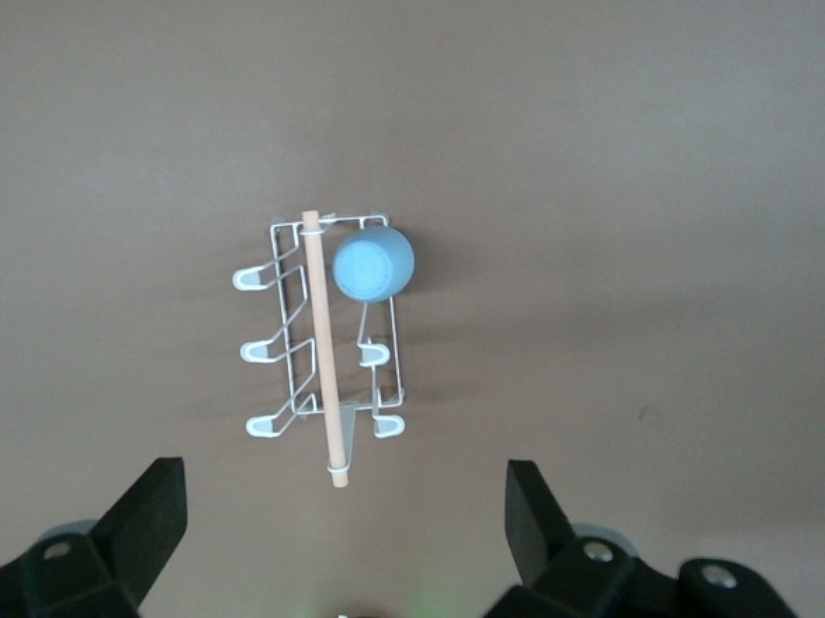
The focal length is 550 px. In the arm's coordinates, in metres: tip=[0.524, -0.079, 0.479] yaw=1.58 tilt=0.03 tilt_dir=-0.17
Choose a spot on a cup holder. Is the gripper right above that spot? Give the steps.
Cup holder: at (259, 277)
Going straight down, the gripper lands at: (373, 291)
Gap right in the image ≈ -0.099 m
Gap up in the image ≈ 0.034 m
Image right, in the arm's axes = (cos(yaw), sin(yaw)) = (cos(1.58), sin(1.58)) = (-0.009, 1.000)
Image up, in the arm's axes = (-sin(yaw), cos(yaw)) = (-1.000, -0.009)
Move = gap right · image right + gap up · image up = -0.099 · (-0.009, 1.000) + 0.034 · (-1.000, -0.009) = (-0.033, -0.099) m
Target = tip + move = (0.524, -0.079) + (-0.033, -0.099) = (0.491, -0.178) m
Distance to move = √((-0.033)² + (-0.099)²) = 0.104 m
Lined up (within 0.02 m)? 0.104 ≥ 0.02, so no
